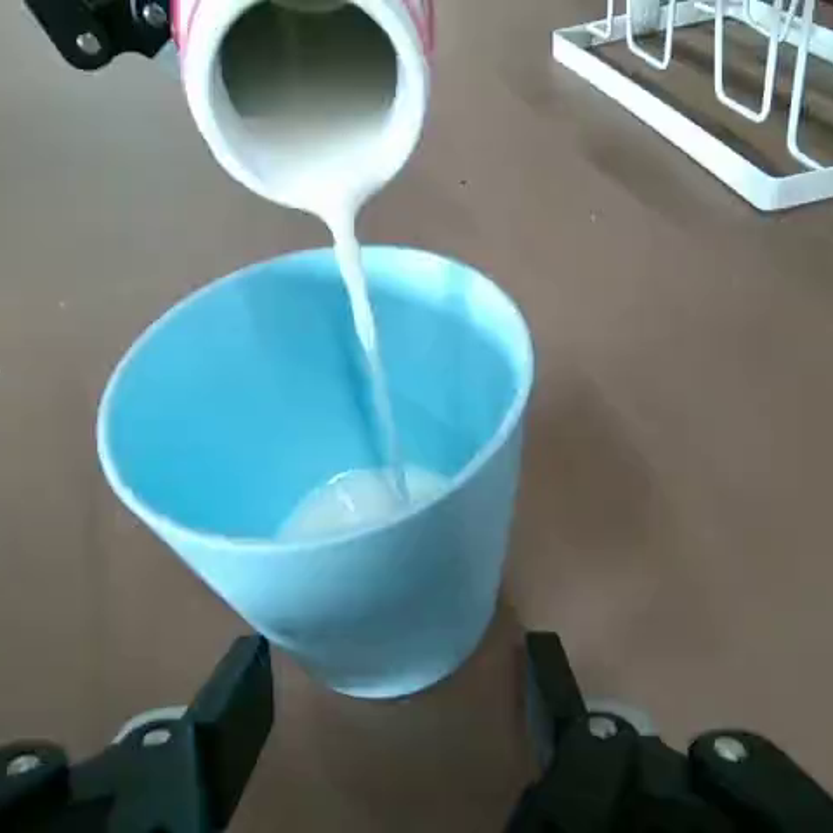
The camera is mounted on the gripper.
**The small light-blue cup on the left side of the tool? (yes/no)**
yes

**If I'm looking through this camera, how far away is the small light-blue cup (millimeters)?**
approx. 144 millimeters

